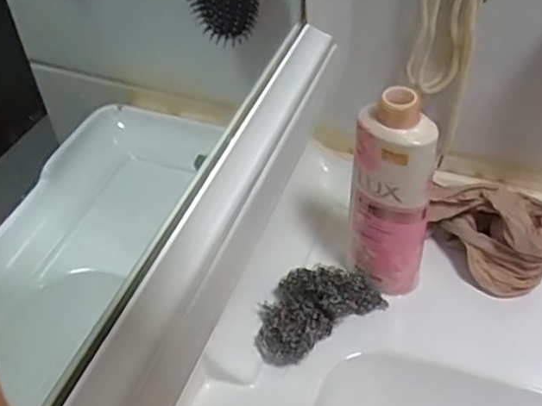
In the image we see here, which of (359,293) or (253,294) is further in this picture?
(253,294)

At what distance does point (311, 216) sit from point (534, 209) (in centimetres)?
20.9

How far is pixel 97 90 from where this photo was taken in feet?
2.433

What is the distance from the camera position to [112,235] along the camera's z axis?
63.3 cm

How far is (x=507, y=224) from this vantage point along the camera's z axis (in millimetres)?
512

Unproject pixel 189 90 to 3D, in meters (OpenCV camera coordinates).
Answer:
(-0.091, -0.126, 0.694)

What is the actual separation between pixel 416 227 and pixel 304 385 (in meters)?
0.164

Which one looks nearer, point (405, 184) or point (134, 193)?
point (405, 184)

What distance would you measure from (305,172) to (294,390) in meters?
0.217

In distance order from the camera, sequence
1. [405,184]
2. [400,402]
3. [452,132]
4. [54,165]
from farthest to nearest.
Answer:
[54,165] → [452,132] → [400,402] → [405,184]

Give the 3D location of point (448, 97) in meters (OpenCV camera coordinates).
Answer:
(0.160, -0.095, 0.553)

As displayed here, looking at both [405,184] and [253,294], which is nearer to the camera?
[405,184]

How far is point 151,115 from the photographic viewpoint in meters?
0.711

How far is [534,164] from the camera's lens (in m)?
0.587

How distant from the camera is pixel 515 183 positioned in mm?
615

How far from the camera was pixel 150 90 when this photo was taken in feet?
2.326

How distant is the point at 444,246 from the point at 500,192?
7.8 cm

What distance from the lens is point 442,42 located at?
20.27 inches

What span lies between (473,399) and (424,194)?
177mm

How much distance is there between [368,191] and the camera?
0.491 m

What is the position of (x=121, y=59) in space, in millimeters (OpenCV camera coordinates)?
(-167, -161, 695)

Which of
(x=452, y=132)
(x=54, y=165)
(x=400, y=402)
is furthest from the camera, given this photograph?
(x=54, y=165)

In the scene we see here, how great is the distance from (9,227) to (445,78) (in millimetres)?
436
